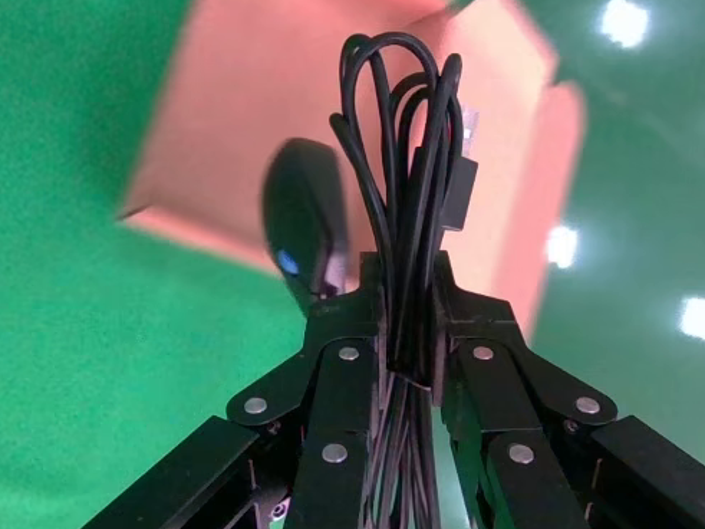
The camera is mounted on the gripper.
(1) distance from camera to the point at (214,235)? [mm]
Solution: About 428 millimeters.
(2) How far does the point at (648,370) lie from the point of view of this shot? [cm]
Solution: 66.7 centimeters from the camera.
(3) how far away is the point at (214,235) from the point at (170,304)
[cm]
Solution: That's roughly 5.5 centimeters.
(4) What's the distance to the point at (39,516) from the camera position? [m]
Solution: It's about 0.389 meters away.
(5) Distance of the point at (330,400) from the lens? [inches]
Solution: 4.0 inches or so.
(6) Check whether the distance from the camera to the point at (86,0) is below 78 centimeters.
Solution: Yes.
